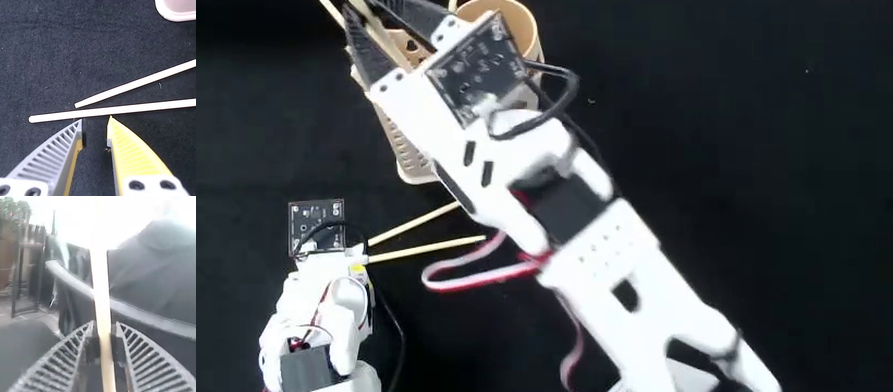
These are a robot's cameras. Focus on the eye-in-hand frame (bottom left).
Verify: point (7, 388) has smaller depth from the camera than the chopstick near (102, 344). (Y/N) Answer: N
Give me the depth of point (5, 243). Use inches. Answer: 89.1
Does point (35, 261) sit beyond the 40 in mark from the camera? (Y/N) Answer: Y
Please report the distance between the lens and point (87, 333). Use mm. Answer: 122
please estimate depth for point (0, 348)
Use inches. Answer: 23.0
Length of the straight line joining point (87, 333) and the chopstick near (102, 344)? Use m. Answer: 0.013
